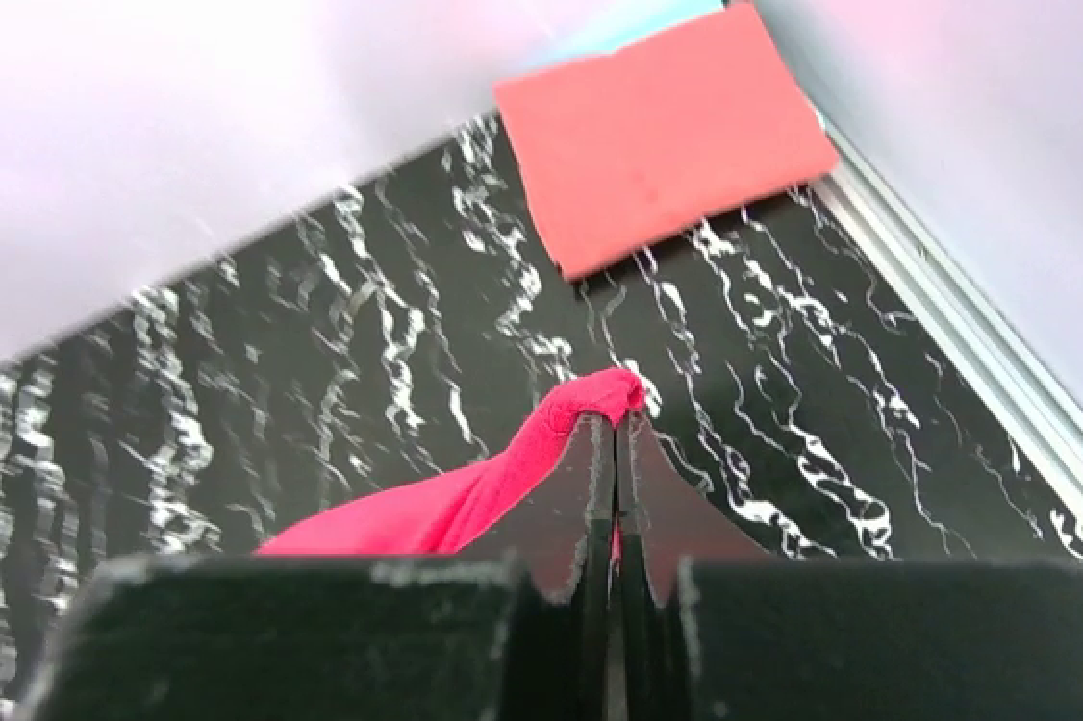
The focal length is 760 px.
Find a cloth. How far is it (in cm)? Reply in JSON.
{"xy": [647, 139], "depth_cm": 64.5}
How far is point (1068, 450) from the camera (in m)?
0.509
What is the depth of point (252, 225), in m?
0.740
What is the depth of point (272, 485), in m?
0.616
